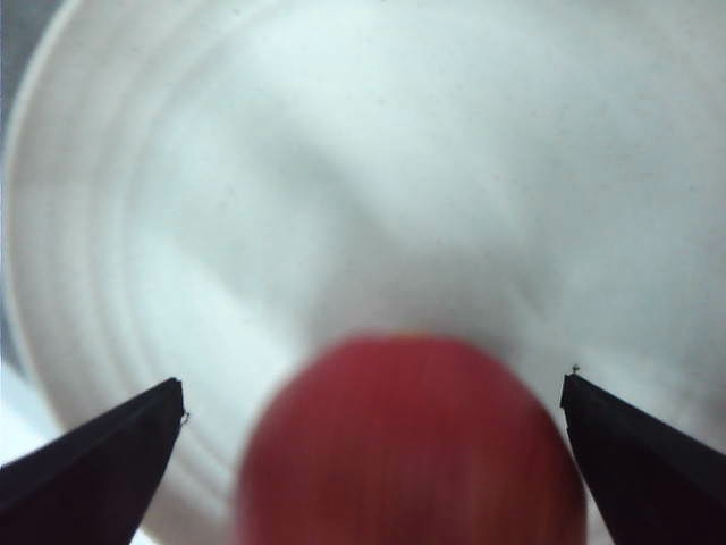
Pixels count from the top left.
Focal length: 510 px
pixel (x=394, y=305)/pixel (x=700, y=27) closer to camera	pixel (x=700, y=27)
distance from camera to pixel (x=43, y=179) (millimeters)	136
depth reading for pixel (x=322, y=355) (millimeters)	128
farther one between pixel (x=18, y=186) and pixel (x=636, y=470)	pixel (x=18, y=186)
pixel (x=20, y=84) range from camera (millimeters)	140
